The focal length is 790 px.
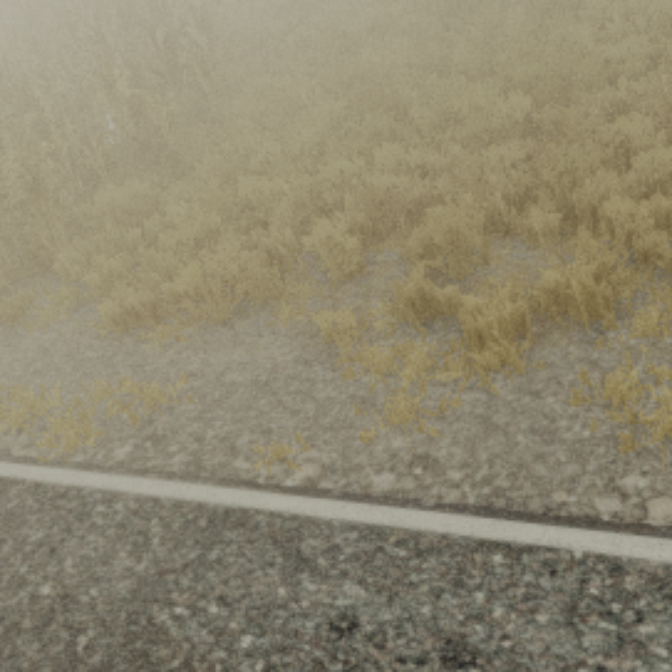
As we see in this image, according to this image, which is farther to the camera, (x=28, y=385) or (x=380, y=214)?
(x=380, y=214)

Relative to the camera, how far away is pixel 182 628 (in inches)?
171

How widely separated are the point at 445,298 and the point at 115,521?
3.11 meters

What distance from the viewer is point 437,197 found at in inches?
342

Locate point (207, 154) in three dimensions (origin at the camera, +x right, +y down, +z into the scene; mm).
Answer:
(-1687, -2295, 10699)

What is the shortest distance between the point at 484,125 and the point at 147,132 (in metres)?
5.28

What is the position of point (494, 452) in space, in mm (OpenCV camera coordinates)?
(1041, 786, 5161)

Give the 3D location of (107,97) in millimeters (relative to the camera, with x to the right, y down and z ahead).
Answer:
(-3271, -3329, 11839)

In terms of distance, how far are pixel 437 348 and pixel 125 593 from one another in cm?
303

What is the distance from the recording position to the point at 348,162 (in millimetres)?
9339

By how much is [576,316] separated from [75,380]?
4.62 m

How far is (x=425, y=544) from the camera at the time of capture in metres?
4.44

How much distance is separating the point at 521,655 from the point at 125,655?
2.19m

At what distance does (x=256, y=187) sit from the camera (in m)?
9.36

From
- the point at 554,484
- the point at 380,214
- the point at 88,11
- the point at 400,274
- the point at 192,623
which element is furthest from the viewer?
the point at 88,11

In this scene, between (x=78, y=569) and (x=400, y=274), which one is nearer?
(x=78, y=569)

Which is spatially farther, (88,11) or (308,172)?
(88,11)

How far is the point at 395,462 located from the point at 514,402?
944 millimetres

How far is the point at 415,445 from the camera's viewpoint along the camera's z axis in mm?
5442

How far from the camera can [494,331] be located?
5.76m

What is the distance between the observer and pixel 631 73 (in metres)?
9.93

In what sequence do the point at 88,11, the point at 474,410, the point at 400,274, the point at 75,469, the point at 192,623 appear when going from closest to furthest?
the point at 192,623, the point at 474,410, the point at 75,469, the point at 400,274, the point at 88,11

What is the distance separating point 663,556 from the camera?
12.9 feet
